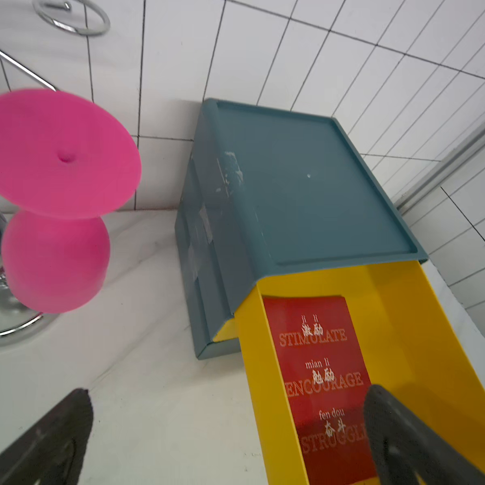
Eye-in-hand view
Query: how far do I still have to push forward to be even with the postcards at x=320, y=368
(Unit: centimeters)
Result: 10.5 cm
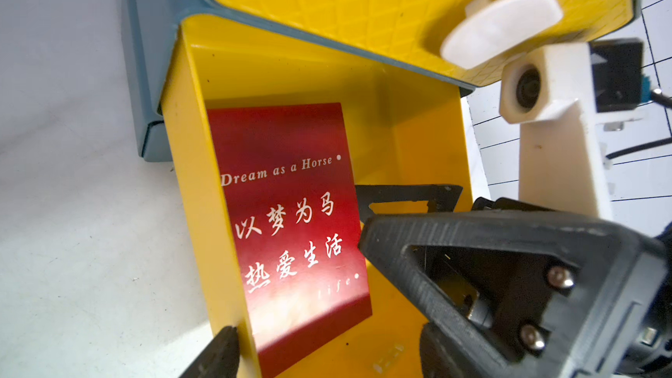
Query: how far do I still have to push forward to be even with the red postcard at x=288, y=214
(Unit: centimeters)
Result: 6.0 cm
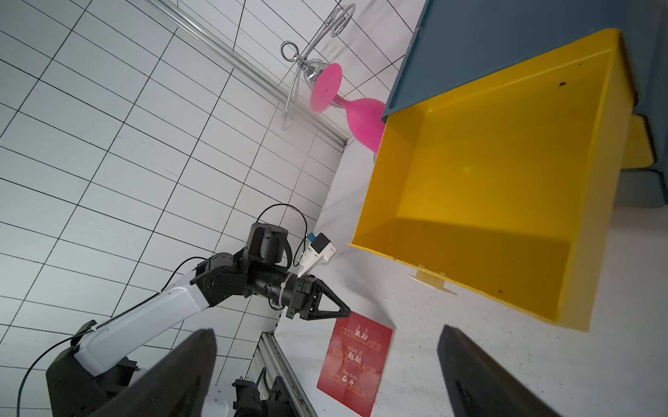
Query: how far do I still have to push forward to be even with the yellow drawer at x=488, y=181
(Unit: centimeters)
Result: 14.9 cm
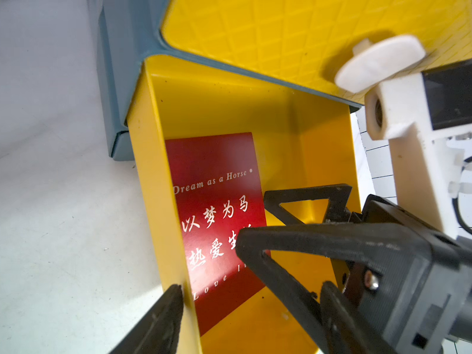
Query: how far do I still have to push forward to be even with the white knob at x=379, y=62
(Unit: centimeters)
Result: 4.0 cm
